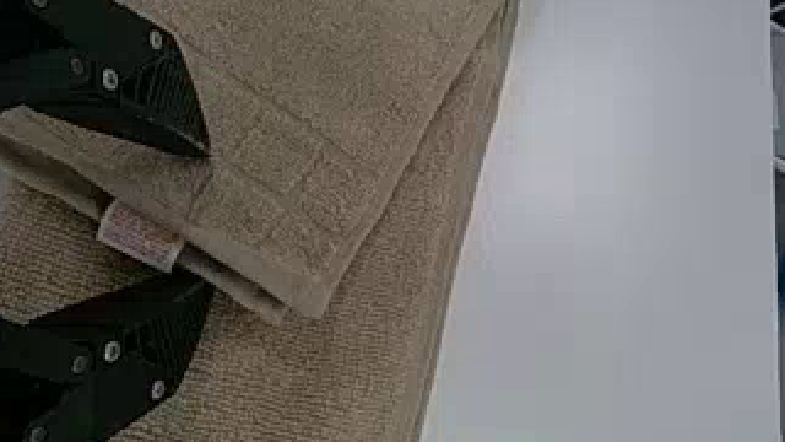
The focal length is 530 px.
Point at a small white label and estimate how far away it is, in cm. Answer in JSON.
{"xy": [128, 232], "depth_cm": 18.0}
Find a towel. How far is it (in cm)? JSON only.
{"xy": [327, 13], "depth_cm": 22.8}
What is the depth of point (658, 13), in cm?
34.9
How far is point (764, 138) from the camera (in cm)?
36.4
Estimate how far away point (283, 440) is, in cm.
18.7
